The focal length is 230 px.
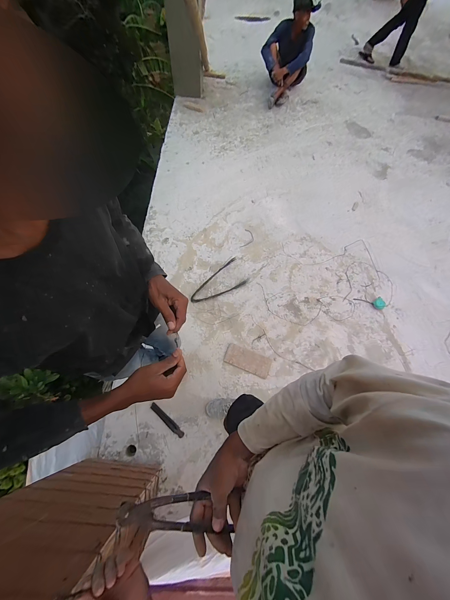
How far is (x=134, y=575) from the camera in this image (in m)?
0.42

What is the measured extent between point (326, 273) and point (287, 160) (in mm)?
1296

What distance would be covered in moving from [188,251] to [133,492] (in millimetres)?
1447

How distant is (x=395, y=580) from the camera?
15.4cm

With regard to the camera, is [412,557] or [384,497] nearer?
[412,557]

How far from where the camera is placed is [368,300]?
1.72 metres

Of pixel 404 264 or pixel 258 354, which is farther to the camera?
pixel 404 264

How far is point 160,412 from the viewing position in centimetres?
134.8

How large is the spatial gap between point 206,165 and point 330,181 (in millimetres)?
1157

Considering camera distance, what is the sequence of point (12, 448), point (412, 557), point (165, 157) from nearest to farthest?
point (412, 557), point (12, 448), point (165, 157)

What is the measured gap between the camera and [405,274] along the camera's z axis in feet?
6.03

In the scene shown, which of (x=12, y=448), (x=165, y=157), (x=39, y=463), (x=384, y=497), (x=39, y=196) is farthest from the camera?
(x=165, y=157)

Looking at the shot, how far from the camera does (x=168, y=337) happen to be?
1076mm

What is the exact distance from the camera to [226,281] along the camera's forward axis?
173.4 centimetres

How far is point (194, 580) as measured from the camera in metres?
0.81

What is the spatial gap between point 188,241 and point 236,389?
1.16 meters

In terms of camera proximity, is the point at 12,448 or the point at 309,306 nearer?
the point at 12,448

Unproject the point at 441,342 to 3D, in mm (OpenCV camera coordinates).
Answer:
(1521, 299, 1643)

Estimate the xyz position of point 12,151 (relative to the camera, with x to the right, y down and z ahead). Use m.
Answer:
(-0.242, -0.169, 0.266)

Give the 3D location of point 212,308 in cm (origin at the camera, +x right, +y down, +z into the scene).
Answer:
(-8.4, 6.1, 164.0)

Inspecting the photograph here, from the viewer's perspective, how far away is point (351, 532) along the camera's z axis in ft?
0.65

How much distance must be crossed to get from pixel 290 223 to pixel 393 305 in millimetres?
1011

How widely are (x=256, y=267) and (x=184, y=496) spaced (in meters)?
1.56
